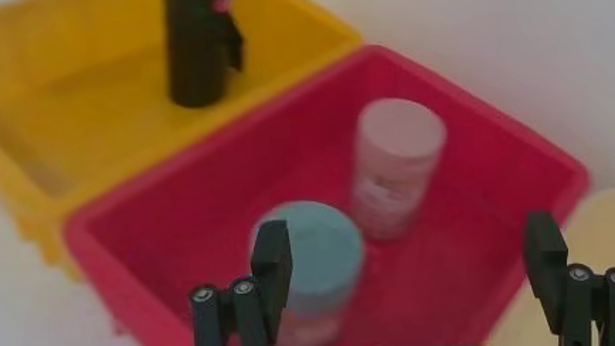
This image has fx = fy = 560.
Operator: Measure the pink-lidded jar at (400, 132) for me, longest side.
A. 0.030m
B. 0.087m
C. 0.052m
D. 0.148m
Robot: B. 0.087m
Operator: gripper aperture needed for the pink-lidded jar at (400, 132)?
A. 0.044m
B. 0.025m
Robot: A. 0.044m
Operator: What's the distance to the pink-lidded jar at (400, 132) from the camera position?
A. 0.311m
B. 0.144m
Robot: A. 0.311m
